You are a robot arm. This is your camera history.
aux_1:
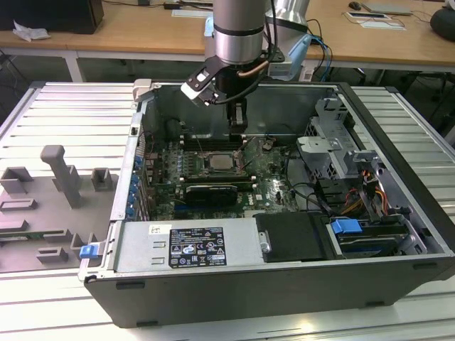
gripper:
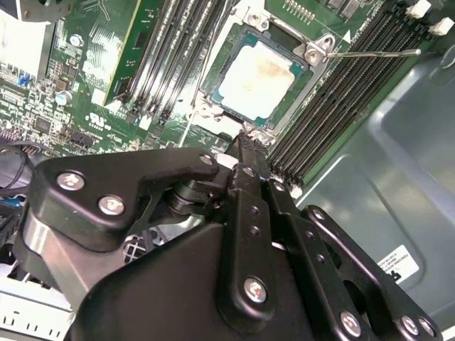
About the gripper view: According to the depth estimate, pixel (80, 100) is 21.3 centimetres from the camera.
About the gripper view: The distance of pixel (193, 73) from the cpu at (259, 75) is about 4.7 centimetres.
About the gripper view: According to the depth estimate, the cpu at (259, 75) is 19.3 centimetres from the camera.
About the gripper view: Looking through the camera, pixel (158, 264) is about 6.5 centimetres away.
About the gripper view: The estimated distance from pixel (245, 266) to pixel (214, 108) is 15.9 centimetres.
